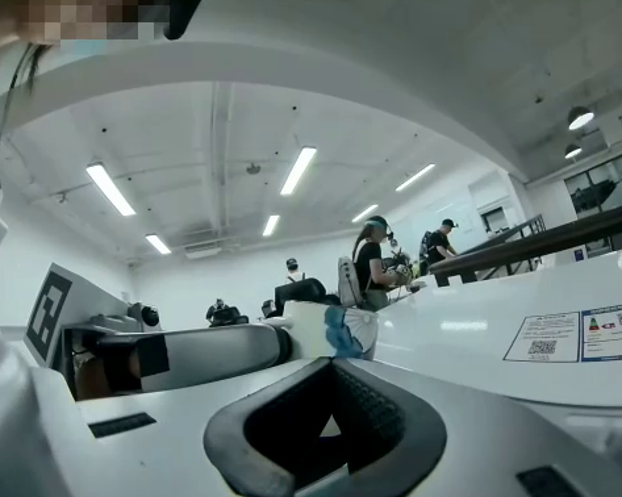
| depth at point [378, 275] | 1.40 m. |
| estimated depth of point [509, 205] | 3.03 m. |
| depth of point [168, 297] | 4.64 m. |
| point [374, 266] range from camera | 1.42 m. |
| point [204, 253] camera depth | 5.04 m. |
